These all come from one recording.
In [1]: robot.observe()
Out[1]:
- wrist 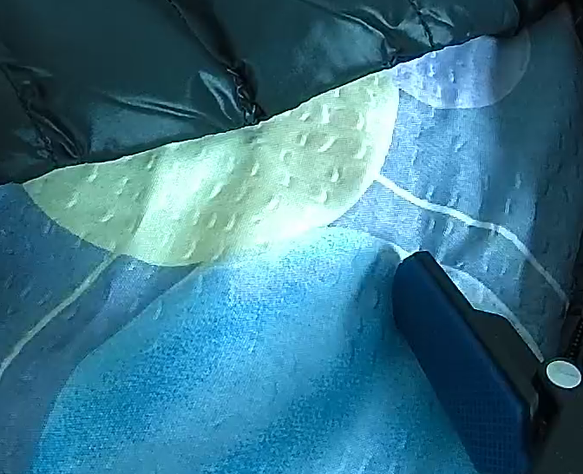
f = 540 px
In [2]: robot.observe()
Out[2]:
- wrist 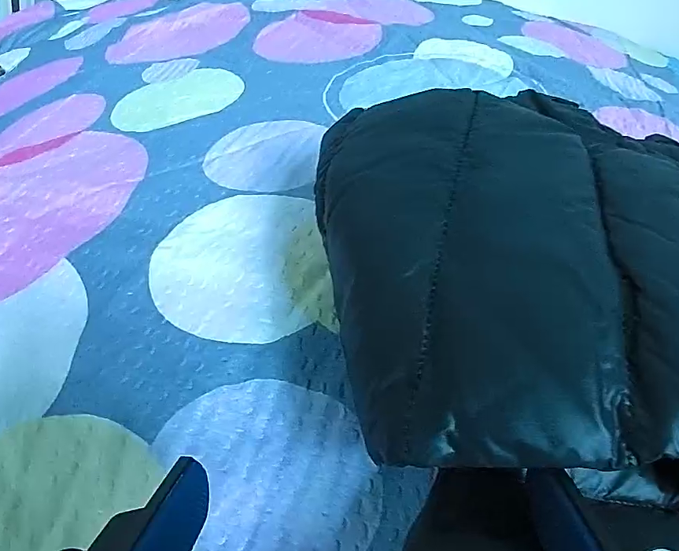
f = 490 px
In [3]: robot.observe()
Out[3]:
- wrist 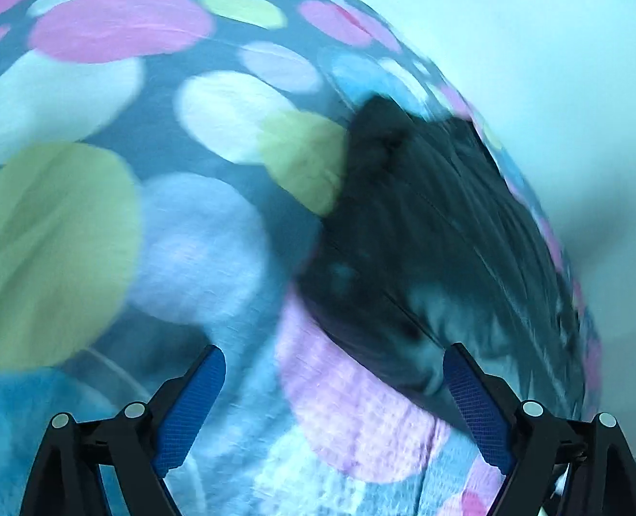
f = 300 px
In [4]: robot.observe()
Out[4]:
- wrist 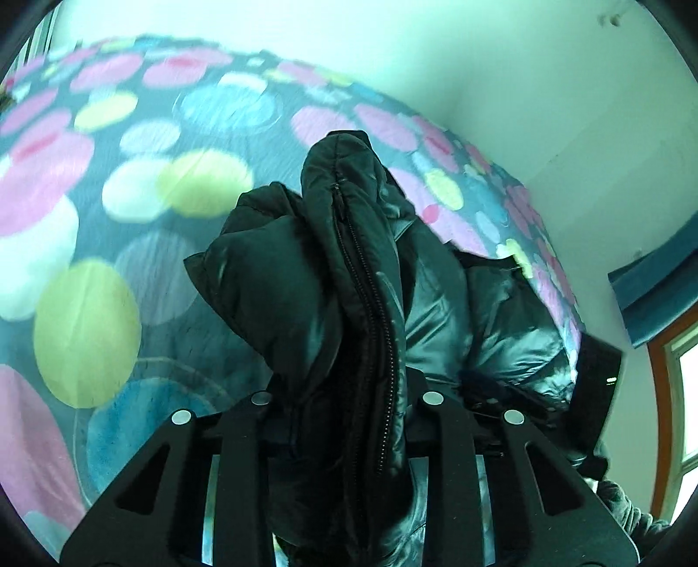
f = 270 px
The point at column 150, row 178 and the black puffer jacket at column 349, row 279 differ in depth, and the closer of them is the black puffer jacket at column 349, row 279.
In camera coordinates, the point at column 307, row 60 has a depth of 19.8 in.
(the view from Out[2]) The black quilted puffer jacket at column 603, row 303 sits 4.3 in from the camera.
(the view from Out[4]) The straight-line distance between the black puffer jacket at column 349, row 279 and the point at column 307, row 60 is 27.5 in.
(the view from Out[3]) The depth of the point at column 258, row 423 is 4.4 in.
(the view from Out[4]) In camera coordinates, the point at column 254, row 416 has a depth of 2.8 in.
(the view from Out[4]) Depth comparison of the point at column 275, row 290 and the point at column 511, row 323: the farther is the point at column 511, row 323.
